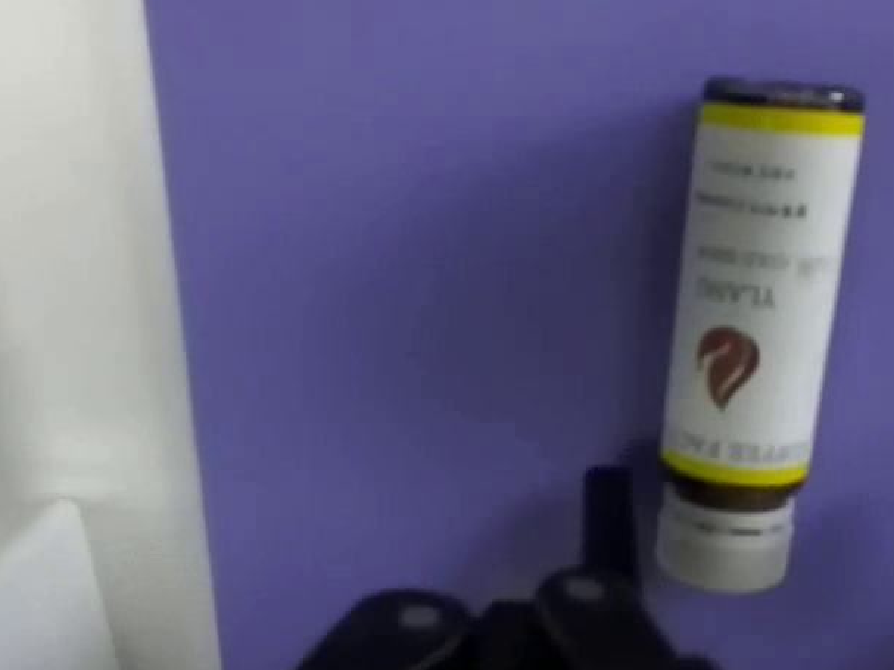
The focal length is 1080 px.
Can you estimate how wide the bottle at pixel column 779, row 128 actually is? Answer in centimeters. 2.4 centimeters
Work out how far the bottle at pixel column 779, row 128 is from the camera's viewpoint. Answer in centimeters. Estimated at 15.5 centimeters.
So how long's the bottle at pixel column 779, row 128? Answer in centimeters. 8.0 centimeters, roughly.
